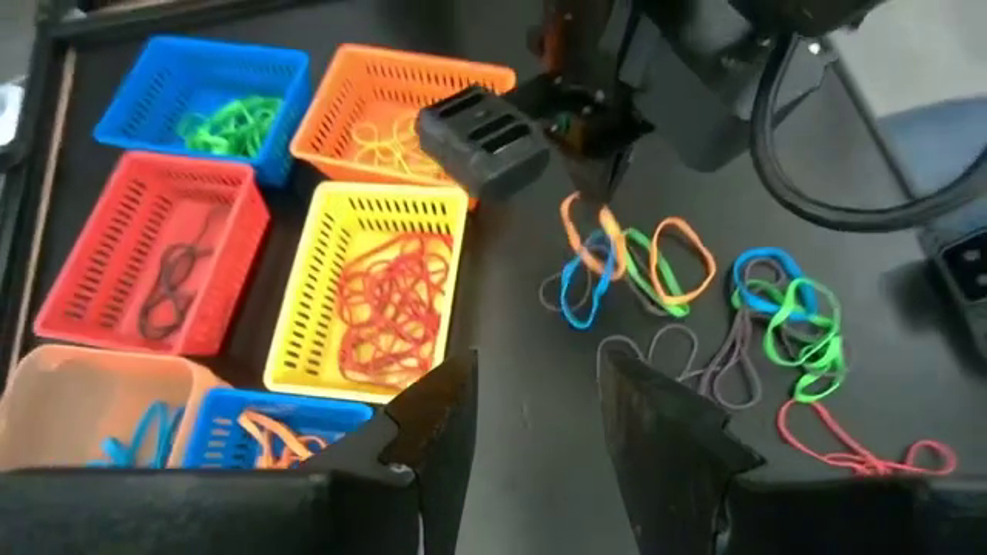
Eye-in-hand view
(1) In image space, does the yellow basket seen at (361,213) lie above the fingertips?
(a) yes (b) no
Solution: a
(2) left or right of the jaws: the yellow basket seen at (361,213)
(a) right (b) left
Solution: b
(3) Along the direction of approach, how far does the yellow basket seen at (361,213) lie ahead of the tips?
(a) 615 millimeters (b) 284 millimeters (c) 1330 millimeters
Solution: b
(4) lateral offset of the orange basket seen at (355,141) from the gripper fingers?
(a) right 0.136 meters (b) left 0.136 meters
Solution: b
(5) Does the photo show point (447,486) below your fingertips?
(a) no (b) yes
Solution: b
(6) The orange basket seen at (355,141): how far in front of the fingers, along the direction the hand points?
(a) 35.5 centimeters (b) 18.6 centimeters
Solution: a
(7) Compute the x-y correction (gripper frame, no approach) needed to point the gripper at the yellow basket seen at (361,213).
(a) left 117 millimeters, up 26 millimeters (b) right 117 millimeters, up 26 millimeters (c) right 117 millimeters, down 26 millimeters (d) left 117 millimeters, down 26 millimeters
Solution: d
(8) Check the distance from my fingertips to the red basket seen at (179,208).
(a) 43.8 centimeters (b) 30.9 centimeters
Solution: a
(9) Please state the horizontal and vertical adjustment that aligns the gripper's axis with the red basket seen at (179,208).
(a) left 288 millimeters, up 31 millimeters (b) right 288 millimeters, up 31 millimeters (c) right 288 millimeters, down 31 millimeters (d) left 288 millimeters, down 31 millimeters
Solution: d
